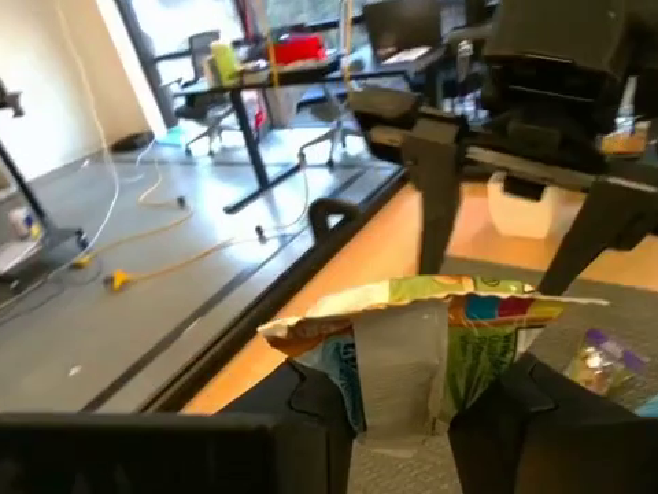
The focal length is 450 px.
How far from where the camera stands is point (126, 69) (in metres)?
4.401

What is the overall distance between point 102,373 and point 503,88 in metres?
1.964

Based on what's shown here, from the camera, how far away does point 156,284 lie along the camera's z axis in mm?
2308

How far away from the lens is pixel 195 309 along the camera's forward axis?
2.035 metres

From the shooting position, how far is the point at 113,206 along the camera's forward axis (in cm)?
345.0

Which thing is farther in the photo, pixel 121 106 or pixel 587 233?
pixel 121 106

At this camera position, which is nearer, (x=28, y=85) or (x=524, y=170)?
(x=524, y=170)

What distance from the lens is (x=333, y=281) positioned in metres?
0.499

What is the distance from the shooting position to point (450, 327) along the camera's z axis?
0.071 m

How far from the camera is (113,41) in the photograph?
4.384 meters

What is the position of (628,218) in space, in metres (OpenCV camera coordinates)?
(0.127, -0.012, 0.182)

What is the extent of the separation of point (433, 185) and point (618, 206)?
0.269ft

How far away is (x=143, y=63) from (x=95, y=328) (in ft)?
10.900

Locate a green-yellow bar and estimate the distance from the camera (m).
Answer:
[428, 330], 0.072 m

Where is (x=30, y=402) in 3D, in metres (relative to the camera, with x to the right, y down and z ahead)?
(-1.154, 0.603, 1.731)

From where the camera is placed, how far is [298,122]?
11.862 feet

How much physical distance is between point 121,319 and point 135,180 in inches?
83.27

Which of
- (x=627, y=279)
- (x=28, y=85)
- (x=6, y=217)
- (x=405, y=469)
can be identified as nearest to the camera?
(x=405, y=469)
